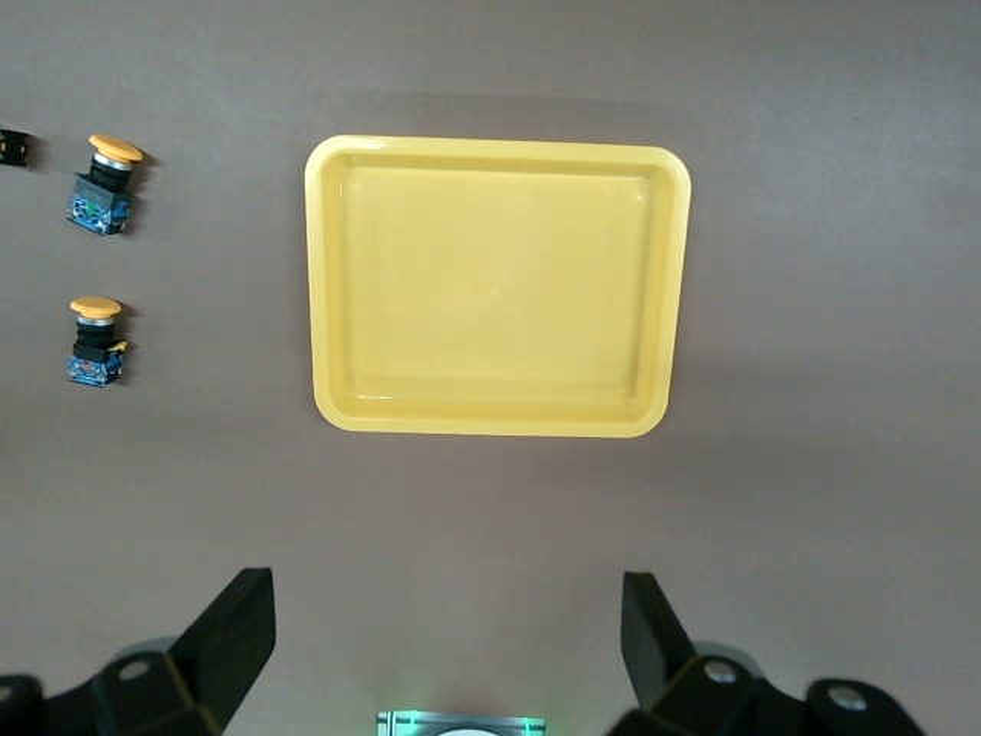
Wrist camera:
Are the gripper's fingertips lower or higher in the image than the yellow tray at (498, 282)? Lower
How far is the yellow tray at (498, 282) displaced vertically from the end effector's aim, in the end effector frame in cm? Up 9.5 centimeters
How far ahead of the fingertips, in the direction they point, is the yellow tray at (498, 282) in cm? ~40.9 centimeters
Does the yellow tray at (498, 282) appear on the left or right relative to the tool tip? Right
